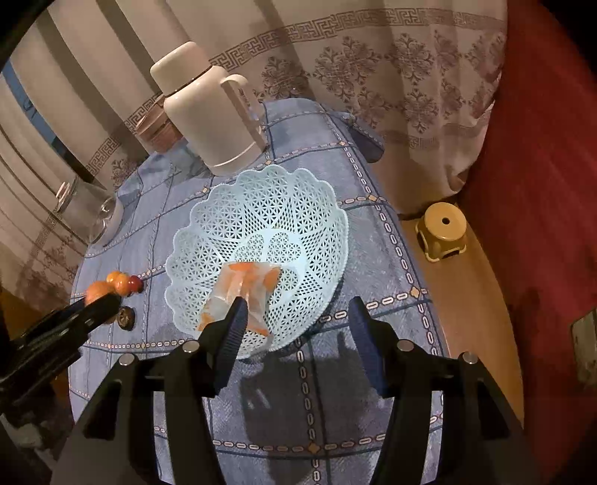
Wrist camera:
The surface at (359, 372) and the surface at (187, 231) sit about 0.258 m from each other.
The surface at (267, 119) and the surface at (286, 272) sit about 0.350 m from each other.
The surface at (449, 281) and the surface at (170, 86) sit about 1.057 m from each other.
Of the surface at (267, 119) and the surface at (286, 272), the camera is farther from the surface at (267, 119).
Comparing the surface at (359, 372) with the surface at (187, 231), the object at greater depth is the surface at (187, 231).
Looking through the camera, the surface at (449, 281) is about 0.788 m away.
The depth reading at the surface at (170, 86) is 0.243 m.
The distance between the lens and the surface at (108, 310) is 0.136 m.
